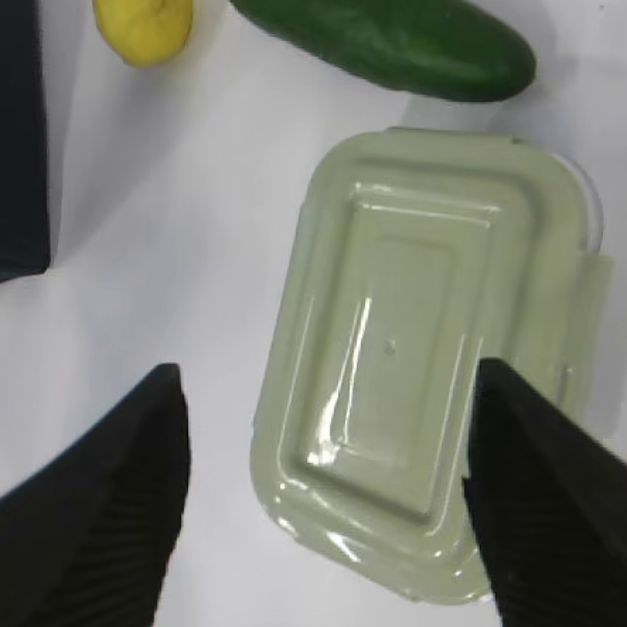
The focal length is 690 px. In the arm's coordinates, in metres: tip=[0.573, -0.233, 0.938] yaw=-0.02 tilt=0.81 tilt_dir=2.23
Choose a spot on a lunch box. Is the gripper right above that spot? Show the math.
Lunch box: at (432, 360)
Spot straight below the gripper: (555, 394)
Offset right in the image ≈ -0.021 m
Offset up in the image ≈ 0.012 m
Image right, in the arm's axes = (cos(yaw), sin(yaw)) = (cos(-0.02), sin(-0.02)) = (1.000, -0.020)
Image up, in the arm's axes = (-sin(yaw), cos(yaw)) = (0.020, 1.000)
Move = offset right × image right + offset up × image up = -0.021 × (1.000, -0.020) + 0.012 × (0.020, 1.000) = (-0.021, 0.012) m
Target = tip + move = (0.573, -0.233) + (-0.021, 0.012) = (0.552, -0.221) m
Length of the move = √((-0.021)² + 0.012²) = 0.024 m
Lined up (within 0.02 m)? 0.024 ≥ 0.02, so no
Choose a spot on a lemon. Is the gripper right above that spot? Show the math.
Lemon: at (142, 2)
Spot straight below the gripper: (555, 394)
Offset right in the image ≈ -0.181 m
Offset up in the image ≈ 0.193 m
Image right, in the arm's axes = (cos(yaw), sin(yaw)) = (cos(-0.02), sin(-0.02)) = (1.000, -0.020)
Image up, in the arm's axes = (-sin(yaw), cos(yaw)) = (0.020, 1.000)
Move = offset right × image right + offset up × image up = -0.181 × (1.000, -0.020) + 0.193 × (0.020, 1.000) = (-0.177, 0.197) m
Target = tip + move = (0.573, -0.233) + (-0.177, 0.197) = (0.396, -0.036) m
Length of the move = √((-0.177)² + 0.197²) = 0.265 m
Lined up (within 0.02 m)? 0.265 ≥ 0.02, so no
